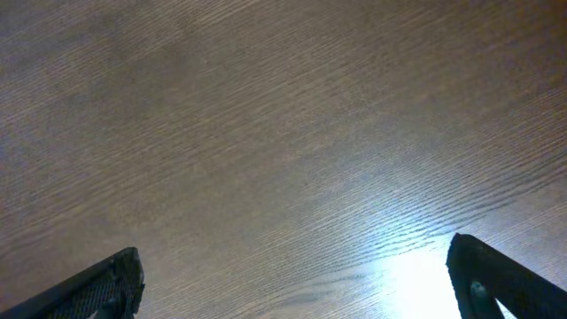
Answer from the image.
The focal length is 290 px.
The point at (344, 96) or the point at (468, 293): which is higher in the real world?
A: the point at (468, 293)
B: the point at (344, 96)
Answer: A
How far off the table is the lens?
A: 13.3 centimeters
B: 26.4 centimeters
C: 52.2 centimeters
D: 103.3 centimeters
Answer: B
